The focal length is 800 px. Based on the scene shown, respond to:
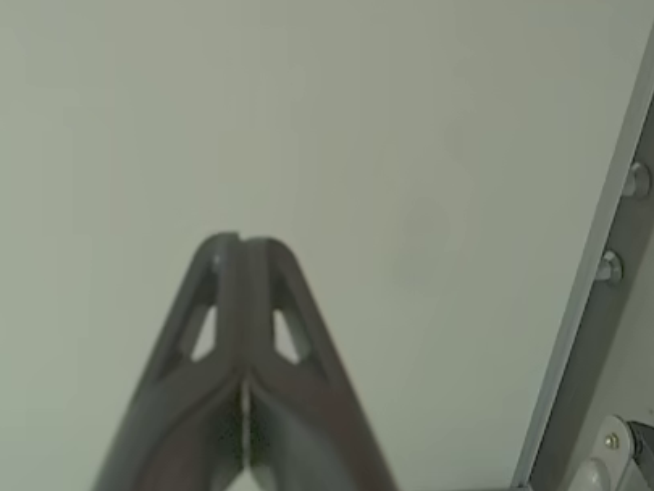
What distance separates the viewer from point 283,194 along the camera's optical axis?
72.2cm

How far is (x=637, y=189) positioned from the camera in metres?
0.847

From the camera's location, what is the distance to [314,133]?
0.695m

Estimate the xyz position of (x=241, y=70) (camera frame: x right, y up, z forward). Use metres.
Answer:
(-0.071, 0.146, 0.649)

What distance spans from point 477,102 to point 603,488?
1.294ft

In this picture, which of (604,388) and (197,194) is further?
(604,388)

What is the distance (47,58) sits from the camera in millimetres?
609

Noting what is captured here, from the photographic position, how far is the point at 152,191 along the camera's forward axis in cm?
69.3

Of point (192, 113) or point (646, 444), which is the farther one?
point (646, 444)

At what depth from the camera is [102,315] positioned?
753 millimetres

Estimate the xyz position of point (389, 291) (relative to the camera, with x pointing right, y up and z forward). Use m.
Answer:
(0.060, -0.045, 0.807)

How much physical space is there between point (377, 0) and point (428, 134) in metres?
0.135

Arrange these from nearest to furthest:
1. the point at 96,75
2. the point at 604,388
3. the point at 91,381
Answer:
the point at 96,75 < the point at 91,381 < the point at 604,388

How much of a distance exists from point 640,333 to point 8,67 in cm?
67.8

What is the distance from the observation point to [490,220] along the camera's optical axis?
0.781m

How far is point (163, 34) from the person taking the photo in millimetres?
619

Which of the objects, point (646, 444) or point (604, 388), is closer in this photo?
point (646, 444)

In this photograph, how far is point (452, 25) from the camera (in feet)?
2.173

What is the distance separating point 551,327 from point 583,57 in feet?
0.987

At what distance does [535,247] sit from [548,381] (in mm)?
188

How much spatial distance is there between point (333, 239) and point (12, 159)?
0.997 ft

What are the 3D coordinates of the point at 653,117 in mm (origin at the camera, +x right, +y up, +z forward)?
(323, 130, 833)

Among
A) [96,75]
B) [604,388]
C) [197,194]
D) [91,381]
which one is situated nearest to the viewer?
[96,75]
